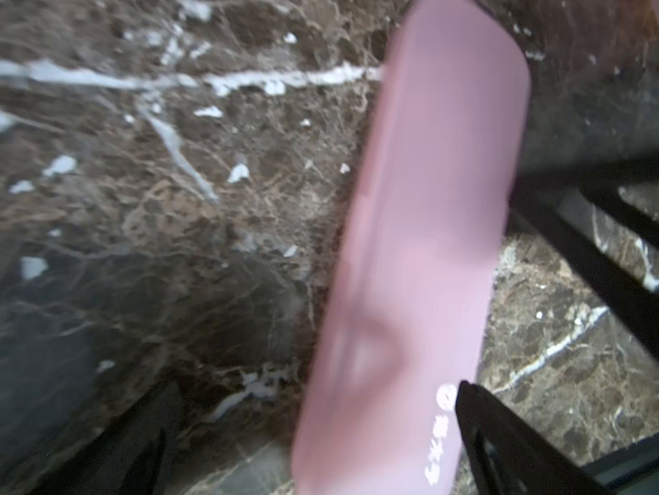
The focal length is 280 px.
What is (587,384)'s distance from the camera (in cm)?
18.7

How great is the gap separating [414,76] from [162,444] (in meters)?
0.157

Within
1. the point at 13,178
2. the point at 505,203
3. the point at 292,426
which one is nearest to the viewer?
the point at 13,178

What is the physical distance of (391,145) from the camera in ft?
0.392

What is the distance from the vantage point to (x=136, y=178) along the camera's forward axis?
0.092m

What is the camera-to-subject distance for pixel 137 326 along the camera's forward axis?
94mm

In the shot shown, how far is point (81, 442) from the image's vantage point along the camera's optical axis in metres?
0.089

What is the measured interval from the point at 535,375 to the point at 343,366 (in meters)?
0.129

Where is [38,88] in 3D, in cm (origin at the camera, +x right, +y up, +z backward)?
(-9.0, 4.6, -8.2)

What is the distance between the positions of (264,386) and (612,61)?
28.7cm

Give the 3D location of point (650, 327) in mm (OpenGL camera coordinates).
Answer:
(93, -22, -83)

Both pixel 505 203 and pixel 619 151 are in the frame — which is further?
pixel 619 151

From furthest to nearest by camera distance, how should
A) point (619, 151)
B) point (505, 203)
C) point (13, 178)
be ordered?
point (619, 151) → point (505, 203) → point (13, 178)

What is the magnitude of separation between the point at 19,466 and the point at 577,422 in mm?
275

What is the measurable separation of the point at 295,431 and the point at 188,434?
0.040 metres

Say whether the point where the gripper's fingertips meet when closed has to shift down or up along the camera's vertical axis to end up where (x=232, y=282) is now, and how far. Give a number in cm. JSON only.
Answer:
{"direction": "up", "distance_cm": 3.6}

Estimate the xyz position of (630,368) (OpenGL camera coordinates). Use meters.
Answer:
(0.215, -0.081, -0.205)

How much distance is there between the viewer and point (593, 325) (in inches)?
7.36

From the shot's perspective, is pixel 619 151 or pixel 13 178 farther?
pixel 619 151

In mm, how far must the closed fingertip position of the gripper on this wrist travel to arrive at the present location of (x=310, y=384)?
20

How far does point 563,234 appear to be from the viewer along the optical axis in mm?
106

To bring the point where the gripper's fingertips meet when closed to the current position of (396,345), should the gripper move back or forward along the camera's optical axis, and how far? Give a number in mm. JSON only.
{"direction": "forward", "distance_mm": 25}

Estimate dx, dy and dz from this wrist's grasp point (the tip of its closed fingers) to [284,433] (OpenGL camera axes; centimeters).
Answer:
(-1.6, -2.2, -1.7)

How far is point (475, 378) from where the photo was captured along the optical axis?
0.491ft

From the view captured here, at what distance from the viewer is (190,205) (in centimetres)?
9.8

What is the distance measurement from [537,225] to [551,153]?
0.086 metres

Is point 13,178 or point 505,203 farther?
point 505,203
